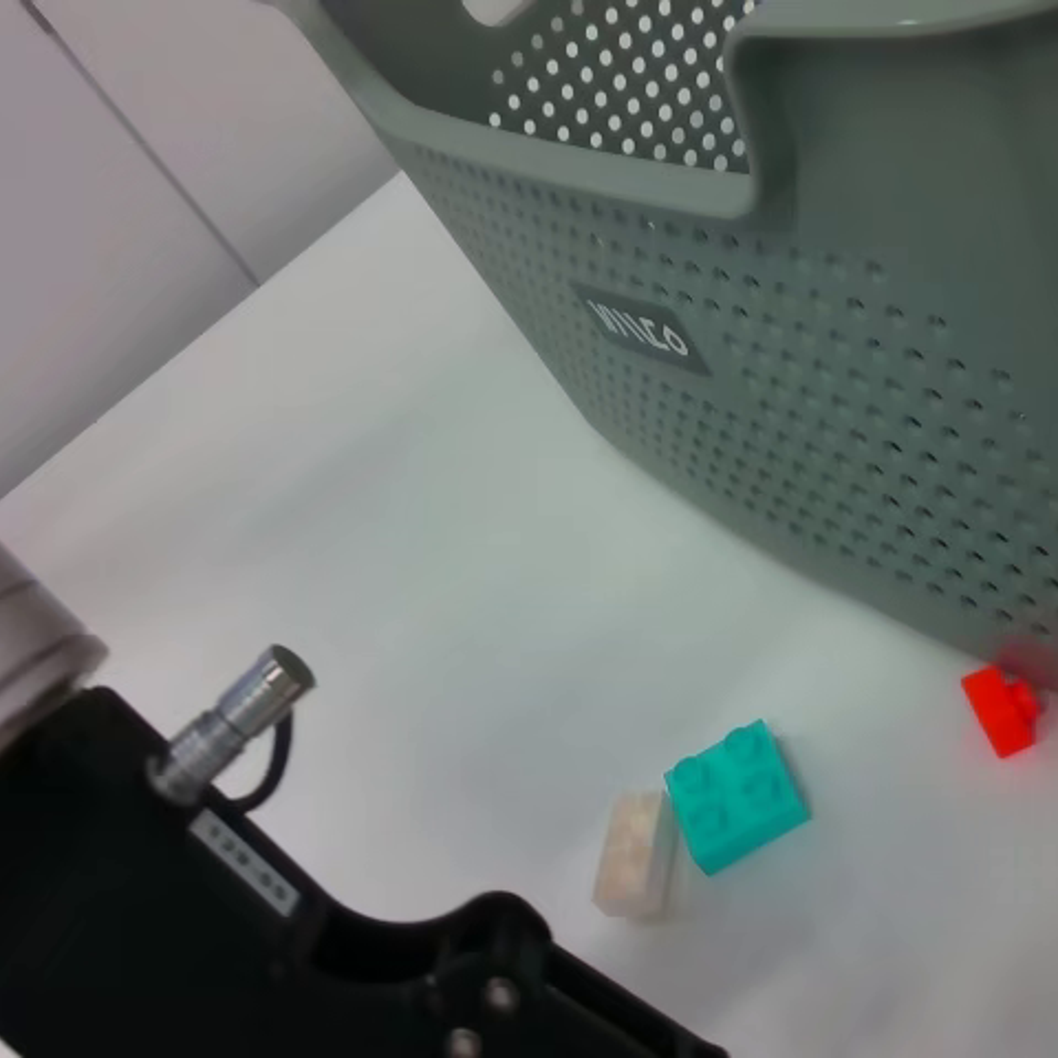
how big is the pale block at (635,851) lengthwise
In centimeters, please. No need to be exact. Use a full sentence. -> In real life, the pale block at (635,851) is about 4 cm long.
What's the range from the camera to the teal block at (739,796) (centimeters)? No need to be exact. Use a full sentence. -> The camera is separated from the teal block at (739,796) by 35 cm.
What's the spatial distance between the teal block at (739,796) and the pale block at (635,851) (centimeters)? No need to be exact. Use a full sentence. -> The 3D distance between the teal block at (739,796) and the pale block at (635,851) comes to 3 cm.
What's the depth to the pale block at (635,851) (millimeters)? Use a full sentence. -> From where the picture was taken, the pale block at (635,851) is about 354 mm away.
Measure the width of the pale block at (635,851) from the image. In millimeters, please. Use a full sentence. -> The span of the pale block at (635,851) from edge to edge is 20 mm.
